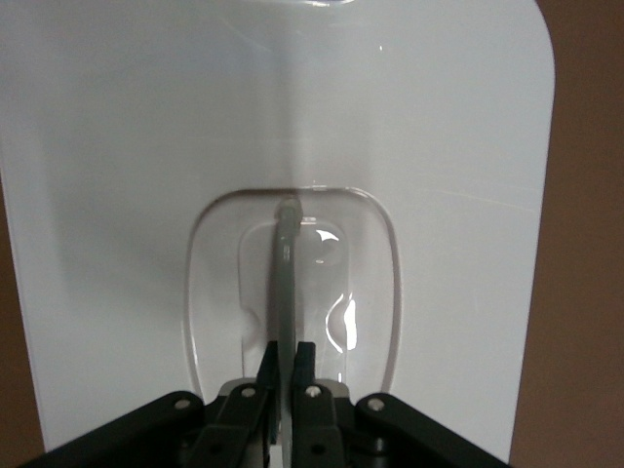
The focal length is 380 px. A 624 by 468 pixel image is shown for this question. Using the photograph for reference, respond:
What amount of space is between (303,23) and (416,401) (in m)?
0.216

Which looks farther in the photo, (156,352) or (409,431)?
(156,352)

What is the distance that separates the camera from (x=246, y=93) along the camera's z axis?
0.184 m

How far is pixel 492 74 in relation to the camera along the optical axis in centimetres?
18.8

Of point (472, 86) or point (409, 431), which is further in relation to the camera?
point (472, 86)

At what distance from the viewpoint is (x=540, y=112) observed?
0.195 meters

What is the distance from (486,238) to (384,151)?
0.075m

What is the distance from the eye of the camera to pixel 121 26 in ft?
0.569

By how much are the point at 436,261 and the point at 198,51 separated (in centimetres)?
16.2

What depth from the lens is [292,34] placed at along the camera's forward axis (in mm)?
179

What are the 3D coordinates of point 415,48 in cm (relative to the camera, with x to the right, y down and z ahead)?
(4.9, -9.3, 18.3)

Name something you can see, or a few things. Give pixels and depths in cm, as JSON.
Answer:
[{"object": "thin grey handle", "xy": [284, 283], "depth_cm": 18.3}]

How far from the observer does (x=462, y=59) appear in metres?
0.185

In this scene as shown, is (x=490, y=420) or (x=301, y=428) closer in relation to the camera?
(x=301, y=428)

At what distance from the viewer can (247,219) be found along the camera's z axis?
200mm

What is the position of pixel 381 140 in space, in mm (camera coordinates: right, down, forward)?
(34, -50, 193)

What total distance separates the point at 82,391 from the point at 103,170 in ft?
0.416

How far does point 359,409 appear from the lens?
110 mm
